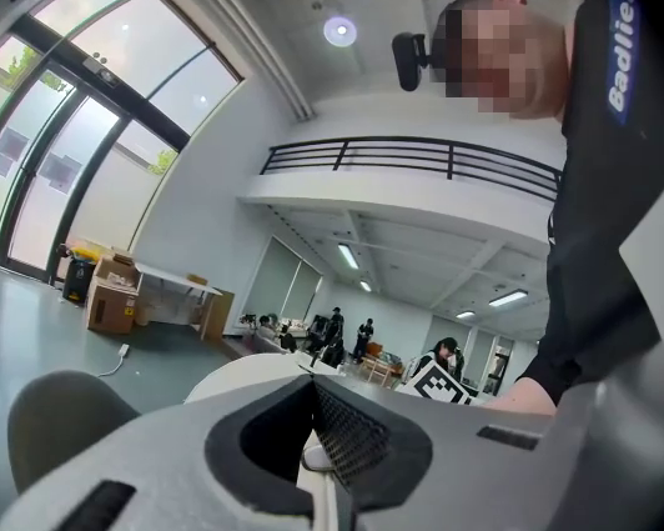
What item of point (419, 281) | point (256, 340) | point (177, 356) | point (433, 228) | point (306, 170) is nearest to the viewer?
point (177, 356)

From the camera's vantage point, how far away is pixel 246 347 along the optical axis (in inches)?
128.73

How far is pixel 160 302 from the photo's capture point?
1.83 metres

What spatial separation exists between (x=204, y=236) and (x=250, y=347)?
2.38 meters

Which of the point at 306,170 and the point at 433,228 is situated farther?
the point at 306,170

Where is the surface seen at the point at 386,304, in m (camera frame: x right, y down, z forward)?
(1.640, 1.140, 5.518)

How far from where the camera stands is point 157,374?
1.04 meters

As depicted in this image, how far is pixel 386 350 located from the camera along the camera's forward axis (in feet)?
16.54

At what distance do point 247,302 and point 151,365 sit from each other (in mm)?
2641

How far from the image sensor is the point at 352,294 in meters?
5.84

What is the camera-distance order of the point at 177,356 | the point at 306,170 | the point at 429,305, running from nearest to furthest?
the point at 177,356 < the point at 306,170 < the point at 429,305

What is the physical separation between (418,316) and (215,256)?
526.1cm

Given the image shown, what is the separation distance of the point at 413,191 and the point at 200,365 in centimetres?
295.3

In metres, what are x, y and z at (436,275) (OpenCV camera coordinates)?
(2.155, 0.175, 3.699)

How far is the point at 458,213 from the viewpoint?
1.64 meters

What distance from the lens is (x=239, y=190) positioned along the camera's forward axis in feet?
9.47

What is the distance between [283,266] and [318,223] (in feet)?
5.20

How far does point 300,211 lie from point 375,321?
384.6 centimetres

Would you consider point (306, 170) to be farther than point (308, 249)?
No

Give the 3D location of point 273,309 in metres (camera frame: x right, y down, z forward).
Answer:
(-1.471, 1.108, 4.545)

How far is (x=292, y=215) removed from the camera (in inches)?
142.77

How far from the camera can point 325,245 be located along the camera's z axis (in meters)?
4.57

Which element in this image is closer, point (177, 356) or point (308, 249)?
point (177, 356)
